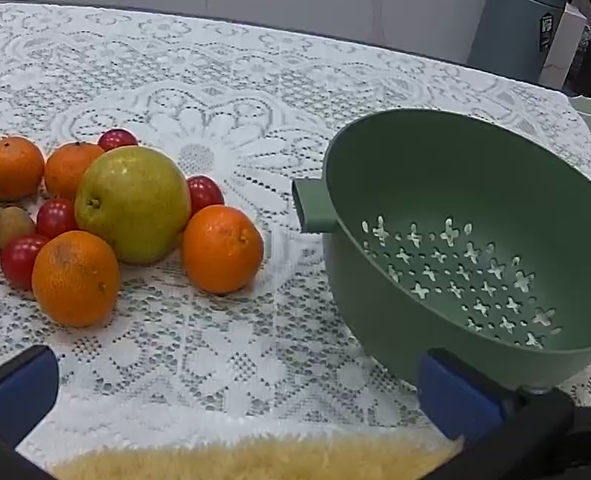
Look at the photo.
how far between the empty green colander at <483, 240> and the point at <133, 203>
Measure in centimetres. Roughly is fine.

approx. 24 centimetres

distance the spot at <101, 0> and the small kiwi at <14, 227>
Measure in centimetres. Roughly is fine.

approx. 166 centimetres

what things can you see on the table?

orange citrus fruits, a big yellow-green fruit, small red fruits, a small brown fruit, a green colander

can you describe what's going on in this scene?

a robot gripper is over a table with a white cloth on it. there's a bunch of mixed fruit on the left and an empty container with holes in it on the right. nothing is being held right now.

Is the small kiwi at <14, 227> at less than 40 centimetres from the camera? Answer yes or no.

yes

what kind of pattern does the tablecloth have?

lacy floral pattern

